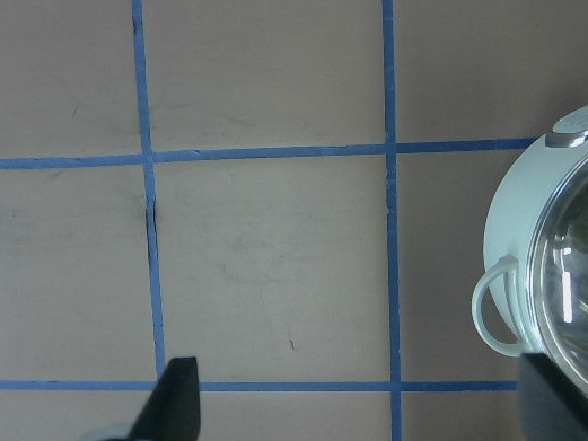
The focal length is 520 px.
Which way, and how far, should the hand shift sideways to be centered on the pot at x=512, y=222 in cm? 14.0 centimeters to the right.
